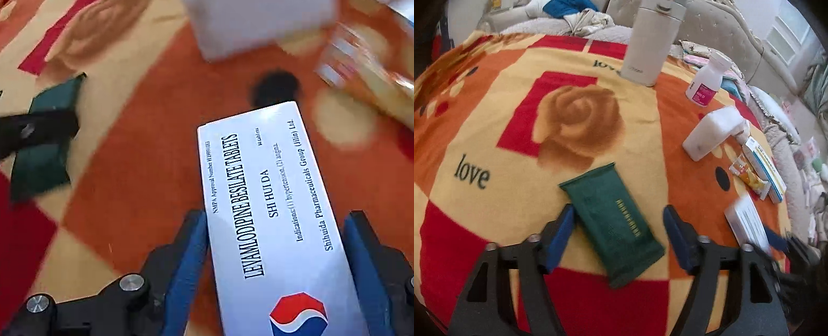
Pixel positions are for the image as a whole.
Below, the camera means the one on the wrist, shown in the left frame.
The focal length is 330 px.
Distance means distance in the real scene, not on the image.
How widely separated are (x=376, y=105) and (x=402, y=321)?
10.8 cm

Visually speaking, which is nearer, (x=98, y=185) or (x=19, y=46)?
(x=98, y=185)

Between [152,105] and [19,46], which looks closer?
[152,105]

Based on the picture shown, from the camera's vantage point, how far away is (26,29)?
0.333 metres

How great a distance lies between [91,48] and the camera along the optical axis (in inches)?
10.00

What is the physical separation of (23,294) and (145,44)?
0.610 ft

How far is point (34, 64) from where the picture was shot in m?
0.278

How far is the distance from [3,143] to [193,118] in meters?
0.103

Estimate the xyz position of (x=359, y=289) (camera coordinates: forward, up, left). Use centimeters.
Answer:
(8.6, -3.7, -4.3)

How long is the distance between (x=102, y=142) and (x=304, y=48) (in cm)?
13.2

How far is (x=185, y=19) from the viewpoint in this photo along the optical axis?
0.761ft

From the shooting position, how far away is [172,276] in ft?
0.280

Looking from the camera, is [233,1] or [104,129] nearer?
[233,1]

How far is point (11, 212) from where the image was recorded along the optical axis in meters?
0.187

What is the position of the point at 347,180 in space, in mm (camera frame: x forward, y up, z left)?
(133, -6, -60)

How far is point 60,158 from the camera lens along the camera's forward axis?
0.183 m

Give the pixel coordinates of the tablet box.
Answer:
(282,248)

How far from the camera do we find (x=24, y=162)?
190 mm
